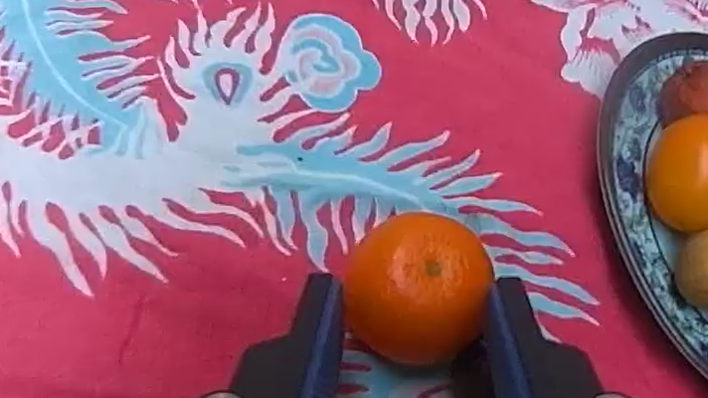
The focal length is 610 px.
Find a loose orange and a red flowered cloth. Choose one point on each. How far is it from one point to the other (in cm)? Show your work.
Loose orange: at (419, 289), depth: about 12.2 cm
Red flowered cloth: at (138, 55), depth: about 16.8 cm
Gap across the image: about 9.9 cm
Depth gap = 16.8 - 12.2 = 4.6 cm
Total distance = sqrt(gap across the image^2 + depth gap^2) = sqrt(9.9^2 + 4.6^2) = 10.9 cm
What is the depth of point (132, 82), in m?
0.162
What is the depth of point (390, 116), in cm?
17.9
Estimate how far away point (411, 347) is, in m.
0.124
